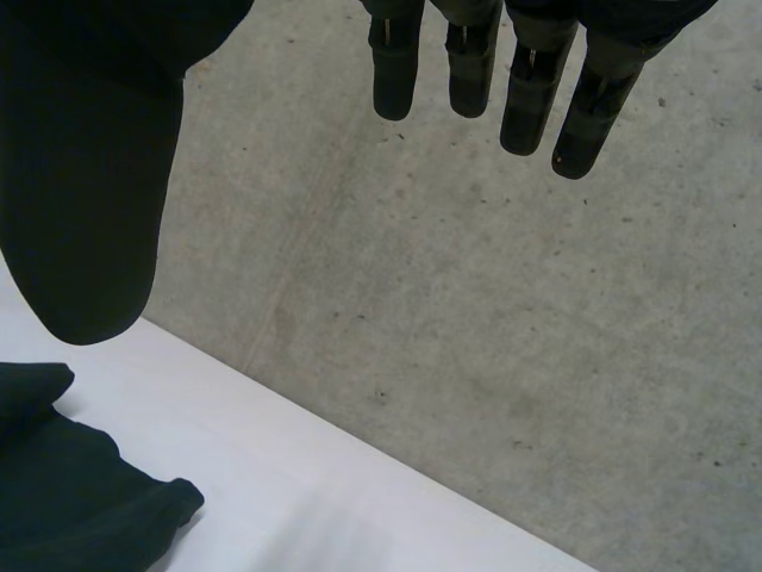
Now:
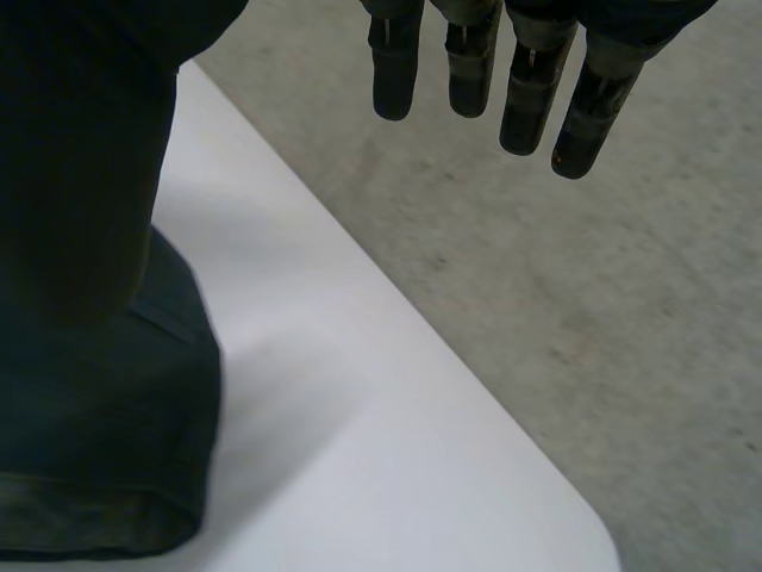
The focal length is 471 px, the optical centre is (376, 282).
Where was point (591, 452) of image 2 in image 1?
[588, 524]
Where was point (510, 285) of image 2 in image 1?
[452, 395]
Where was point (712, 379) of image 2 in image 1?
[657, 415]
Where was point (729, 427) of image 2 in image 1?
[691, 453]
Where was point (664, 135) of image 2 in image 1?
[526, 225]
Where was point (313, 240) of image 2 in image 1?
[255, 425]
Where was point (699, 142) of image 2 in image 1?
[555, 222]
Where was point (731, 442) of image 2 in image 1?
[699, 466]
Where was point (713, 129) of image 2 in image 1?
[561, 209]
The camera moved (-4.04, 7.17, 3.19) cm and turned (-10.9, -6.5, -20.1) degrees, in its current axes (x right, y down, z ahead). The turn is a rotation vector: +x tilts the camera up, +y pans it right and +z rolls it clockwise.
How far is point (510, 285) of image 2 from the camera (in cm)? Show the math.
In image 1: (452, 395)
Lens distortion: small
Corrected for the turn = (452, 395) rotated by (10.9, 6.5, 20.1) degrees = (476, 334)
Disparity in y = 334 - 285 = 49 px
Pixels from centre = 334 - 282 = 52 px
Depth = (focal length × move down - pixels from centre × move ahead) / disparity = (471 × 7.17 - 52 × 3.19) / 49 = (3377.07 - 165.88) / 49 = 3211.19 / 49 = 65.5 cm
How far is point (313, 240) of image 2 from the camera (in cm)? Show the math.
In image 1: (255, 425)
Lens distortion: small
Corrected for the turn = (255, 425) rotated by (10.9, 6.5, 20.1) degrees = (288, 293)
Disparity in y = 293 - 240 = 53 px
Pixels from centre = 293 - 282 = 11 px
Depth = (focal length × move down - pixels from centre × move ahead) / disparity = (471 × 7.17 - 11 × 3.19) / 53 = (3377.07 - 35.09) / 53 = 3341.98 / 53 = 63.1 cm
